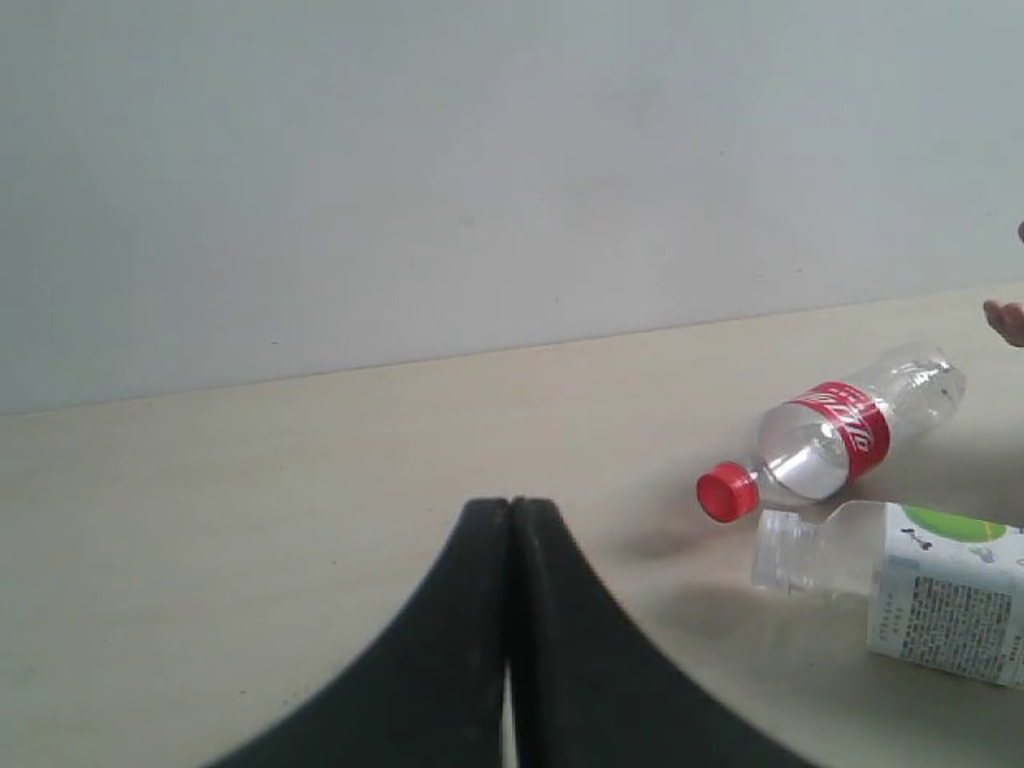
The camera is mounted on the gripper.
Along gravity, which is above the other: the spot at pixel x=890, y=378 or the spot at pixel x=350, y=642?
spot at pixel x=890, y=378
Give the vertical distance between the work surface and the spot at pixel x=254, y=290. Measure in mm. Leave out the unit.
86
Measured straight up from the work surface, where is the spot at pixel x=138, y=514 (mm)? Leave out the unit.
0
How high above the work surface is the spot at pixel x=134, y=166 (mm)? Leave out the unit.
194
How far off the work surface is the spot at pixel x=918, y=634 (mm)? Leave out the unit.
27
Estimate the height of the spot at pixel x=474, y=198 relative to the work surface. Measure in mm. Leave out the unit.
148
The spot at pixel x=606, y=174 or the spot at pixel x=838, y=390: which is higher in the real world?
spot at pixel x=606, y=174
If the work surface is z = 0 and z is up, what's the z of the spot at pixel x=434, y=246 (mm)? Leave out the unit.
110
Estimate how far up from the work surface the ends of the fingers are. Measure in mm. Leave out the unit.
216
